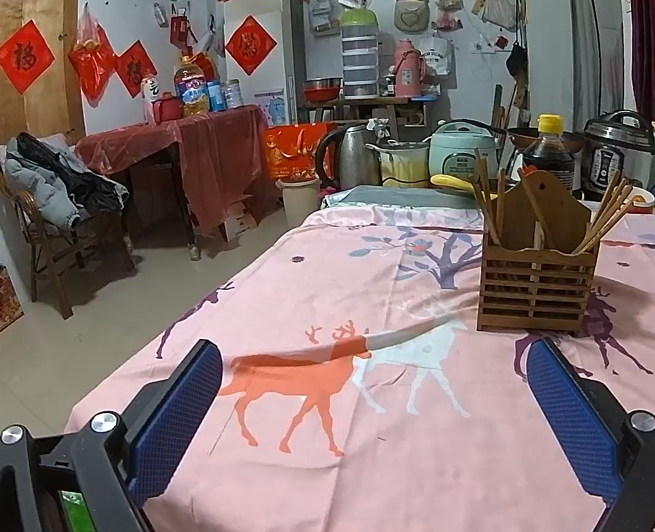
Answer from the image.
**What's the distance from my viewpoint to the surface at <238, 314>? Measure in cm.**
54.9 cm, roughly.

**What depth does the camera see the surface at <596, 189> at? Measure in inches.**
Approximately 35.0 in.

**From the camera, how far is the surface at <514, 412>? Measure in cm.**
That's 32.8 cm.

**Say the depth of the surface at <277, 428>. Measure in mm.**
Depth: 355 mm.

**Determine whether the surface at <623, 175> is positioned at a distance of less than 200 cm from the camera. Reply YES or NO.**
YES

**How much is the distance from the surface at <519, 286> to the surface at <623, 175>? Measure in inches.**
Close to 30.8 in.

